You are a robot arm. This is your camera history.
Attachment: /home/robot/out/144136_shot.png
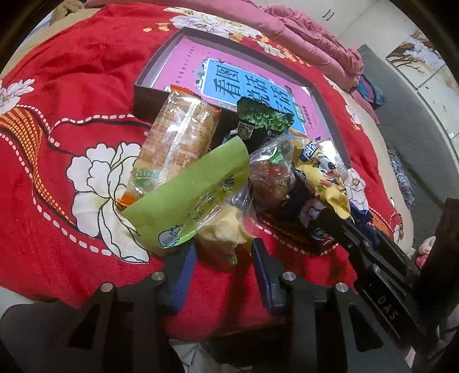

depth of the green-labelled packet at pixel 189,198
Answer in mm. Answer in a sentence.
Seen from the camera, the green-labelled packet at pixel 189,198 lies at a depth of 91 mm.
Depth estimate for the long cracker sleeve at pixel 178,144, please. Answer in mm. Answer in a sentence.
The distance between the lens and the long cracker sleeve at pixel 178,144 is 111 mm.
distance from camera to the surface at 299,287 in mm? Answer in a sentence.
The surface at 299,287 sits 68 mm from the camera.
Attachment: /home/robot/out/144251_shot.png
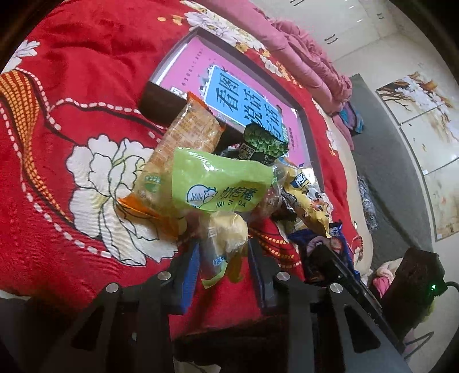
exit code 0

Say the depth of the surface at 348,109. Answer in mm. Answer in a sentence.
In camera coordinates, the surface at 348,109 has a depth of 1187 mm.
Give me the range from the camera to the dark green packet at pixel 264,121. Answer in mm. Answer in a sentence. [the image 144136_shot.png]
The dark green packet at pixel 264,121 is at a depth of 128 mm.
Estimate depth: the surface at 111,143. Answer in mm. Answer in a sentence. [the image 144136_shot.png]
From the lens, the surface at 111,143 is about 116 mm away.
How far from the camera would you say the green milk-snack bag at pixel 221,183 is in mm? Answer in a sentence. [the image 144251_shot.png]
The image puts the green milk-snack bag at pixel 221,183 at a depth of 100 mm.
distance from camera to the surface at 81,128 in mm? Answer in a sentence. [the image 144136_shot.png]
The camera depth at the surface at 81,128 is 102 mm.
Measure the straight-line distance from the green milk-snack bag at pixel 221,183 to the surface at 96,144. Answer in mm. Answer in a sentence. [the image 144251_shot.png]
Between the green milk-snack bag at pixel 221,183 and the surface at 96,144, the distance is 94 mm.
